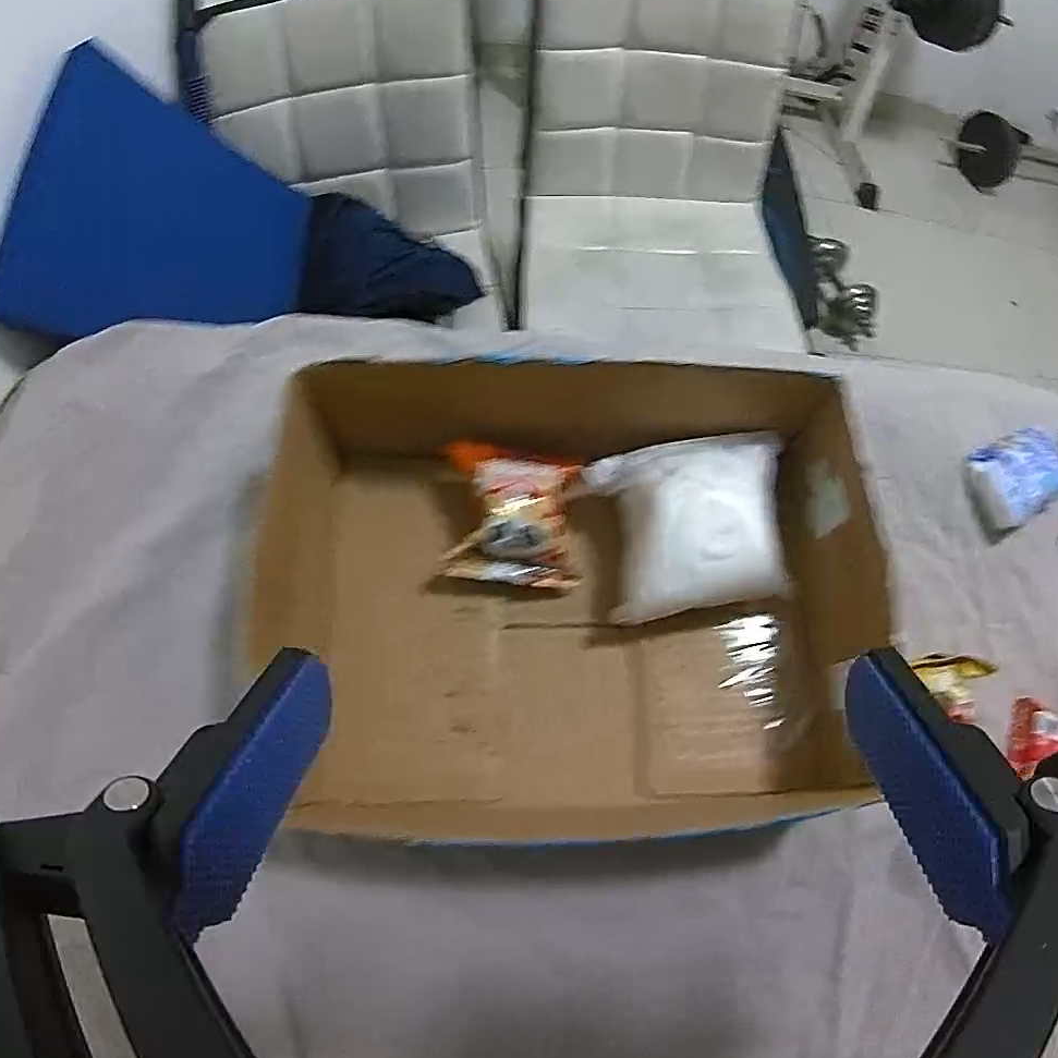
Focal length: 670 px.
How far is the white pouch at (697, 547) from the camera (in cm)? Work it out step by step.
True size: about 10.1 cm
Endpoints: (678, 442), (709, 606)
Apparent size = sqrt((709 - 678)^2 + (606 - 442)^2) = 167 px
Distance from the camera = focal length * true size / apparent size = 670 * 10.1 / 167 = 40.5 cm
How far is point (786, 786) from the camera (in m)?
0.367
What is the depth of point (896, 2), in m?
1.415
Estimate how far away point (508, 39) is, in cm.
178.8
